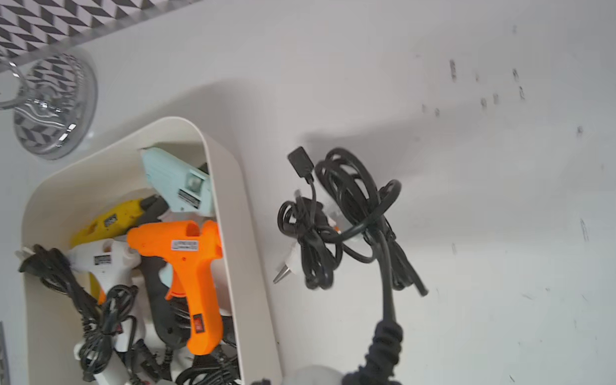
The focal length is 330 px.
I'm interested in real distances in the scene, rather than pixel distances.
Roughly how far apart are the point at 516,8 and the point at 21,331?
669 millimetres

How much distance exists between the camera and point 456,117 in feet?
1.049

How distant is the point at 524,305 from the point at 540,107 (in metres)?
0.158

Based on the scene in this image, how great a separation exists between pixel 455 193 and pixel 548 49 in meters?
0.143

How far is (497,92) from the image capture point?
0.314 meters

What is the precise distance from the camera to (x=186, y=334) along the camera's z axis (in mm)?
307

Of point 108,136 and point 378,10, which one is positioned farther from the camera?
point 108,136

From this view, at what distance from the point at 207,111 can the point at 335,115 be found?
15.8 centimetres

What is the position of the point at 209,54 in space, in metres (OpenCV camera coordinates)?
(-0.125, -0.162, 0.415)

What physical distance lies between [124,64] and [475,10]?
17.14 inches

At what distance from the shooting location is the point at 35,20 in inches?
18.93

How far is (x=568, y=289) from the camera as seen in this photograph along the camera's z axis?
0.899 ft

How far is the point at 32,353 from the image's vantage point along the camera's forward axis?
0.318 meters

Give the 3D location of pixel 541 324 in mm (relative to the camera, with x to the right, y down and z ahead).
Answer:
(184, 98, 274)

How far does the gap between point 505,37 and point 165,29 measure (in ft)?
1.319

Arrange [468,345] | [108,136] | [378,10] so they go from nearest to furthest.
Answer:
[468,345] → [378,10] → [108,136]

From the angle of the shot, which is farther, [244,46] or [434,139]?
[244,46]

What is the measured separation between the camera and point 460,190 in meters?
0.307

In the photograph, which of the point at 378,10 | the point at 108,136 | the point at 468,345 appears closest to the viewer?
the point at 468,345

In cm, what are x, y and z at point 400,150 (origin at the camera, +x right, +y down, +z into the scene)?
(8.9, -3.7, 32.8)

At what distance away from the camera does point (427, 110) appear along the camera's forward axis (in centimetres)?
32.8

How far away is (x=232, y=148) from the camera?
38.0 cm

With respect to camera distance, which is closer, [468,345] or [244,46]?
[468,345]
